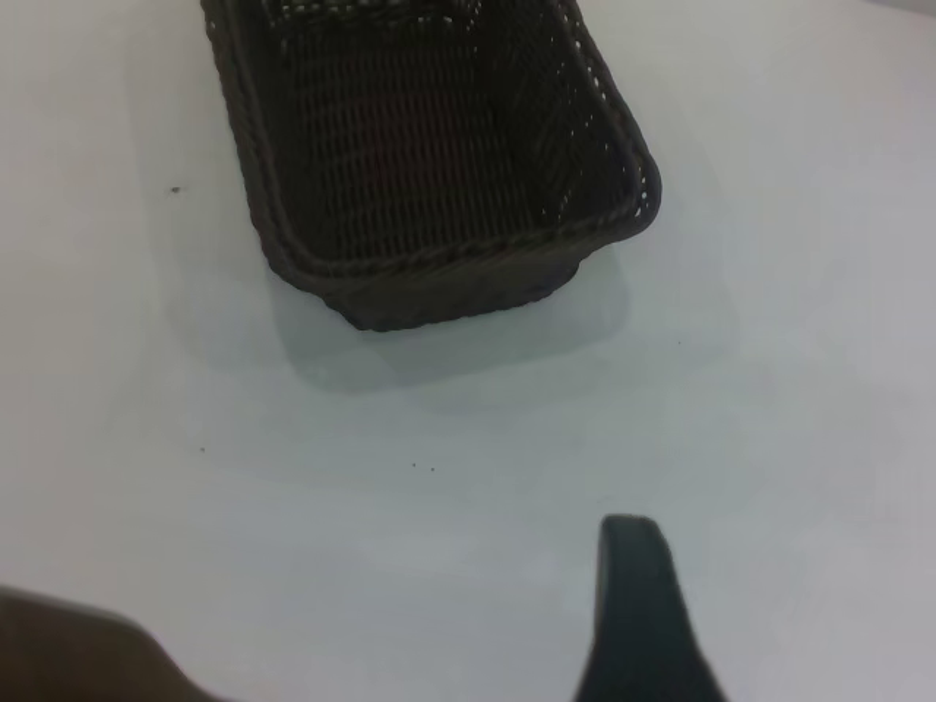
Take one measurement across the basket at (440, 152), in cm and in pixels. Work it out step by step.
Real span ≈ 19.7 cm
Edge pixels: (244, 176), (622, 100)
Span in the image = sqrt((622 - 244)^2 + (176 - 100)^2) = 386 px
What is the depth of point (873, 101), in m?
0.641
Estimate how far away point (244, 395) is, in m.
0.479
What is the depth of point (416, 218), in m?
0.544
